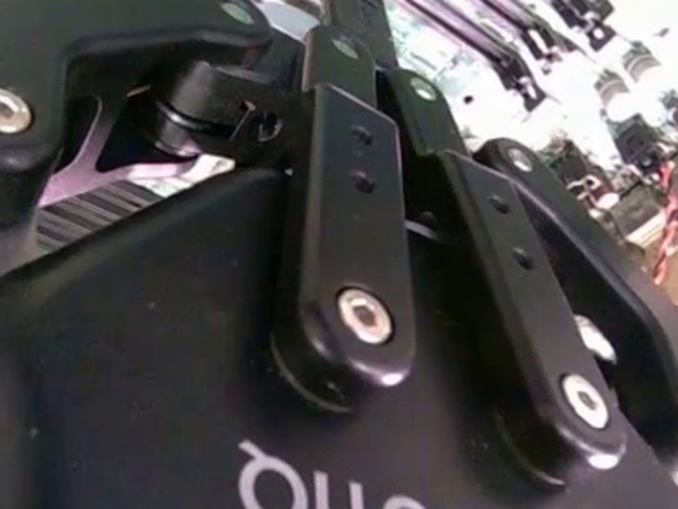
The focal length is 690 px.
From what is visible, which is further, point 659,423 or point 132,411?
point 659,423

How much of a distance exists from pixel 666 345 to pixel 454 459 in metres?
0.044

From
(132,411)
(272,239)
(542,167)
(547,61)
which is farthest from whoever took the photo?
(547,61)

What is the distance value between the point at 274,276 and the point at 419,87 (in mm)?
60

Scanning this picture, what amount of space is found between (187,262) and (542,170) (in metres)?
0.072

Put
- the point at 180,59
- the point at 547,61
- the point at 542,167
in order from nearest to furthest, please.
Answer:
the point at 180,59
the point at 542,167
the point at 547,61

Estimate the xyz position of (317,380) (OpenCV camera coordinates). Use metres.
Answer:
(-0.002, 0.011, 0.062)

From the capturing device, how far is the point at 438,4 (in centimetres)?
17.2

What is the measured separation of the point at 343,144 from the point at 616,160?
0.502 feet

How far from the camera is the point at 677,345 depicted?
0.097 m

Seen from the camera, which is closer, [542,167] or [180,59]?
[180,59]

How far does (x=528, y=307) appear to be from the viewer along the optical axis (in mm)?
79

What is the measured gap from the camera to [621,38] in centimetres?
16.5

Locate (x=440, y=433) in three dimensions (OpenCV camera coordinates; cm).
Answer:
(1.0, 1.7, 6.8)

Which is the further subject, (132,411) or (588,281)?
(588,281)

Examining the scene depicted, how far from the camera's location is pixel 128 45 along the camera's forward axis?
88 mm

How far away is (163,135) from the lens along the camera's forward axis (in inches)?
4.08

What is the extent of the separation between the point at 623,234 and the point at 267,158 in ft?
0.512

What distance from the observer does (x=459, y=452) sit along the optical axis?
67 millimetres

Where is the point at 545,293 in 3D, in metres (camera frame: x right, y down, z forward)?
(0.024, 0.005, 0.084)

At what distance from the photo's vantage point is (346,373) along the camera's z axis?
61 mm

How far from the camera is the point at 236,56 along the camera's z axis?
0.103m
